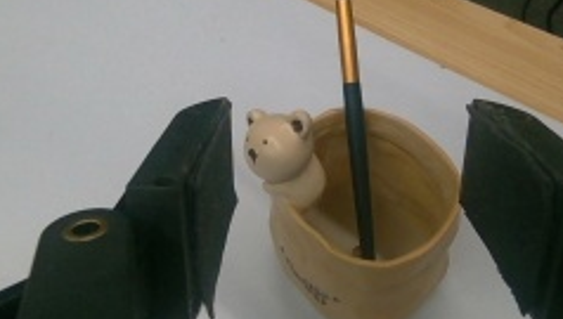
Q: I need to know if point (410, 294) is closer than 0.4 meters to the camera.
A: Yep
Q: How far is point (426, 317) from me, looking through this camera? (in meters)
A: 0.244
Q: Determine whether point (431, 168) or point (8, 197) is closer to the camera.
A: point (431, 168)
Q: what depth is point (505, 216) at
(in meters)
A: 0.090
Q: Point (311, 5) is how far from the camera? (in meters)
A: 0.399
